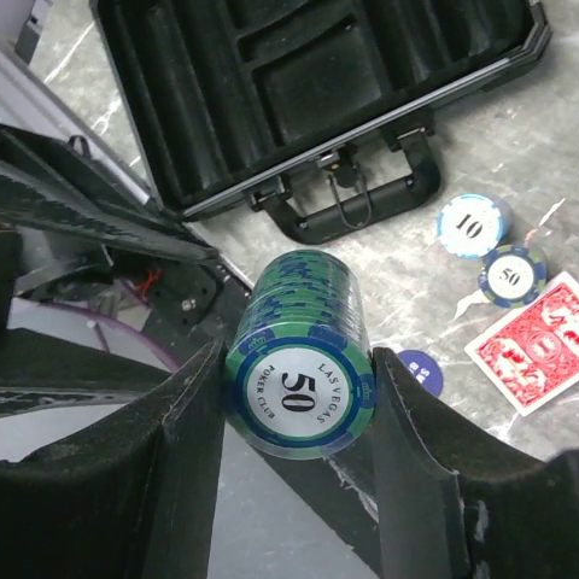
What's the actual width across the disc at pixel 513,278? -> 3.8 centimeters
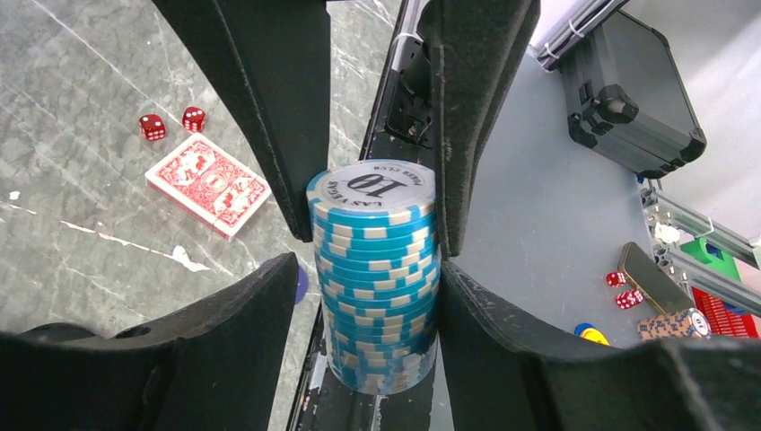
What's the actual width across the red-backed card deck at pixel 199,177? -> 9.0 centimeters
